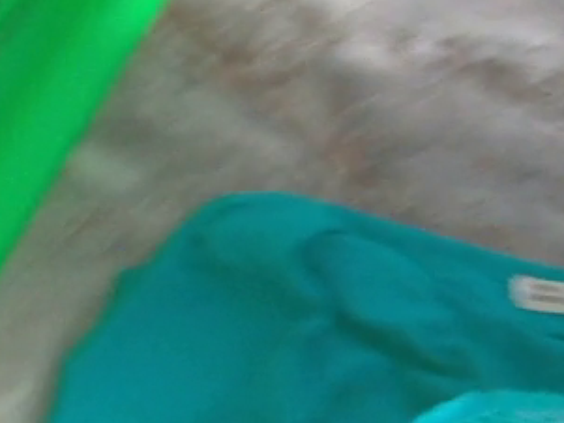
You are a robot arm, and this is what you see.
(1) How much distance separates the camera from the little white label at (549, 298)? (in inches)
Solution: ~14.1 in
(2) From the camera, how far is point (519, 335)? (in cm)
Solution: ~33.8 cm
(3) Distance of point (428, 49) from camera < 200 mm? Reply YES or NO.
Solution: NO
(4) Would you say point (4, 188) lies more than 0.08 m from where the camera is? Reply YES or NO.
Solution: YES
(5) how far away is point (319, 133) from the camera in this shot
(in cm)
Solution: ~35.1 cm
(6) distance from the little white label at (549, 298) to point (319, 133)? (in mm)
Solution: ~130 mm
